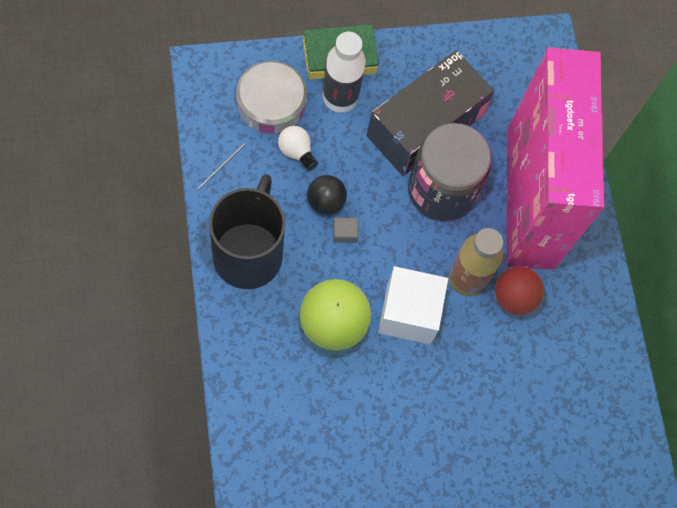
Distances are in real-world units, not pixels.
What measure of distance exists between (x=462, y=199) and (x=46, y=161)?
42.78 inches

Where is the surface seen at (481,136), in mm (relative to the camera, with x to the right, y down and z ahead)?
(161, -133, 1287)

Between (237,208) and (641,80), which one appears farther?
(641,80)

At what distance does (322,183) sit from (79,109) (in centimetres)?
99.0

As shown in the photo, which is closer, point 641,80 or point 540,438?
point 540,438

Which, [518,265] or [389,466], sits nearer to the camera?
[389,466]

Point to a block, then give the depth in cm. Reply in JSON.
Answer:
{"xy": [413, 305], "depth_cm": 126.3}

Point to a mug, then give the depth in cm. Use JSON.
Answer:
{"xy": [248, 234], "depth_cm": 133.8}

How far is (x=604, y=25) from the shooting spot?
7.586 ft

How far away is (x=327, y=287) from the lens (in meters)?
1.258

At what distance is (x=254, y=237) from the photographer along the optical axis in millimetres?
1338

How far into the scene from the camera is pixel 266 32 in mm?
2251

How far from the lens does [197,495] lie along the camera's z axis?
1949 mm

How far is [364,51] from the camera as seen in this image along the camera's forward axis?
1403 millimetres

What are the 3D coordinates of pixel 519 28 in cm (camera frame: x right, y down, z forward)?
(23.2, -29.0, 146.1)

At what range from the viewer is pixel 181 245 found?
2.094 m

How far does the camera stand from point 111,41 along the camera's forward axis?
2221 millimetres

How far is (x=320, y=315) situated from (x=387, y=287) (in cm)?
11.7

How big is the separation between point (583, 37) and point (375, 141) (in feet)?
3.496
